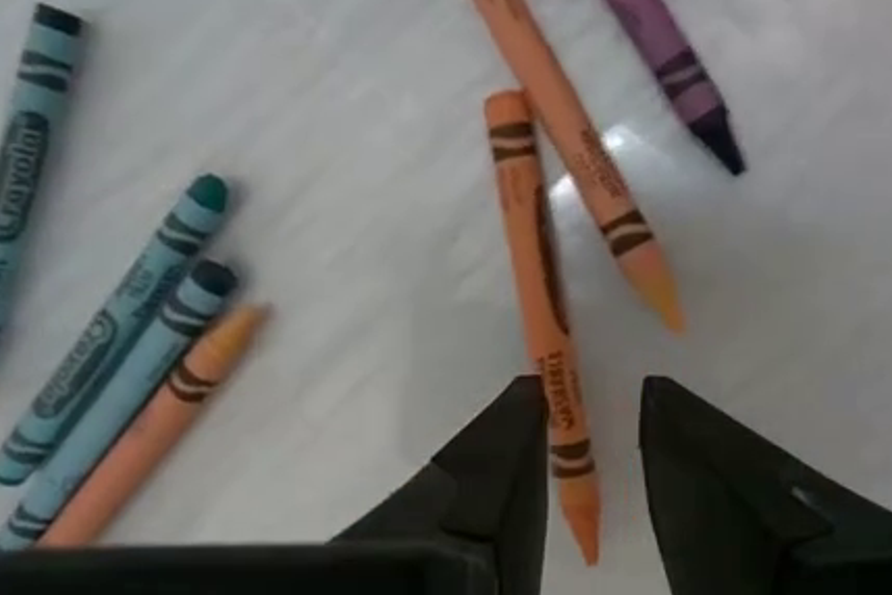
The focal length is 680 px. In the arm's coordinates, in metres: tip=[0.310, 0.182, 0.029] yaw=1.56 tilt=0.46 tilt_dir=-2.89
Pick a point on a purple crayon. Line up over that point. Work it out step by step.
Purple crayon: at (656, 28)
Where the gripper would land: (596, 402)
Gap right in the picture: about 0.012 m
Gap up in the picture: about 0.068 m
Picture right, in the arm's axes = (cos(yaw), sin(yaw)) = (cos(1.56), sin(1.56)) = (0.011, 1.000)
Picture up, in the arm's axes = (-sin(yaw), cos(yaw)) = (-1.000, 0.011)
Move = gap right * picture right + gap up * picture up = 0.012 * (0.011, 1.000) + 0.068 * (-1.000, 0.011) = (-0.068, 0.013) m
Goal = tip + move = (0.310, 0.182) + (-0.068, 0.013) = (0.242, 0.195) m
Distance to move = sqrt((-0.068)^2 + 0.013^2) = 0.069 m
Lined up before the move (within 0.02 m)? 0.069 >= 0.02, so no
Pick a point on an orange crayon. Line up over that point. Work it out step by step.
Orange crayon: at (541, 308)
Where the gripper would land: (596, 402)
Gap right in the picture: about -0.009 m
Gap up in the picture: about 0.018 m
Picture right, in the arm's axes = (cos(yaw), sin(yaw)) = (cos(1.56), sin(1.56)) = (0.011, 1.000)
Picture up, in the arm's axes = (-sin(yaw), cos(yaw)) = (-1.000, 0.011)
Move = gap right * picture right + gap up * picture up = -0.009 * (0.011, 1.000) + 0.018 * (-1.000, 0.011) = (-0.018, -0.009) m
Goal = tip + move = (0.310, 0.182) + (-0.018, -0.009) = (0.292, 0.173) m
Distance to move = sqrt((-0.018)^2 + (-0.009)^2) = 0.02012 m
Lined up before the move (within 0.02 m)? 0.02012 >= 0.02, so no
